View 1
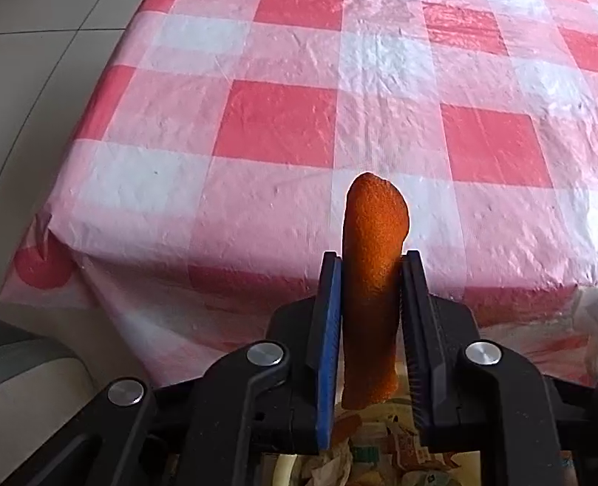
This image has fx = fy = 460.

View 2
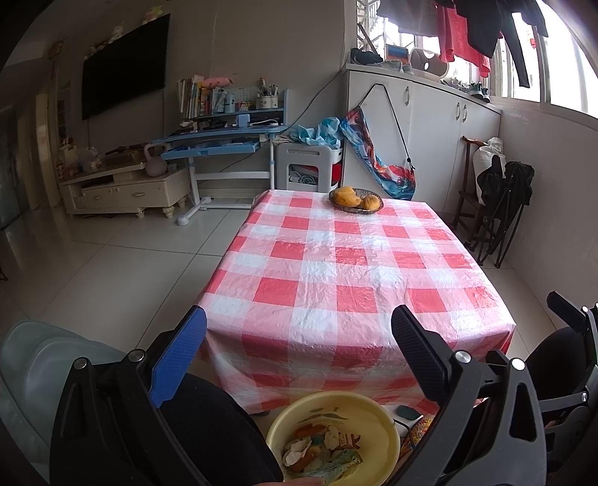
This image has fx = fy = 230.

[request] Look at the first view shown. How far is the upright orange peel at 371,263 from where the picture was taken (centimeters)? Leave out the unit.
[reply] 11.8
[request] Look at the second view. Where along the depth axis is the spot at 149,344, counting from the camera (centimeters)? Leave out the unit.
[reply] 64.9
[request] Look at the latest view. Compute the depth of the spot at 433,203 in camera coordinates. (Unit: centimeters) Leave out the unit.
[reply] 145.2
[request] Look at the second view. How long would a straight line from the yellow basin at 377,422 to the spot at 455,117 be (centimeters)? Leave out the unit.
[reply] 168.4
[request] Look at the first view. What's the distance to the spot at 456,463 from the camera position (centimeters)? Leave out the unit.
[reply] 45.0
